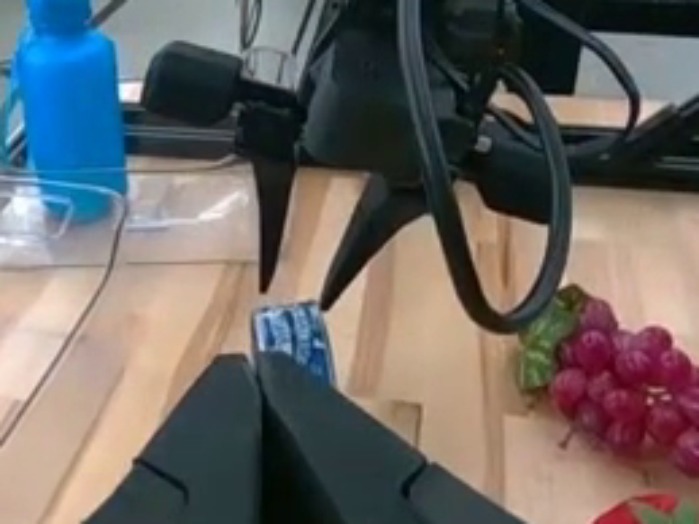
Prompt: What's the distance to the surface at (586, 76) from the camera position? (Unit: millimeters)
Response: about 1062 mm

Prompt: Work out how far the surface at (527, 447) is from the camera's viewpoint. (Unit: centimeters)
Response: about 49.6 cm

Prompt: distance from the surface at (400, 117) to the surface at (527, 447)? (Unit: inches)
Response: about 9.3 in

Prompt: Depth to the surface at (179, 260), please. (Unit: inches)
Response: about 24.8 in

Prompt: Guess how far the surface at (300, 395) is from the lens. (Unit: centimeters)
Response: about 9.2 cm

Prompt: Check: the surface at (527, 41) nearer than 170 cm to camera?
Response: yes

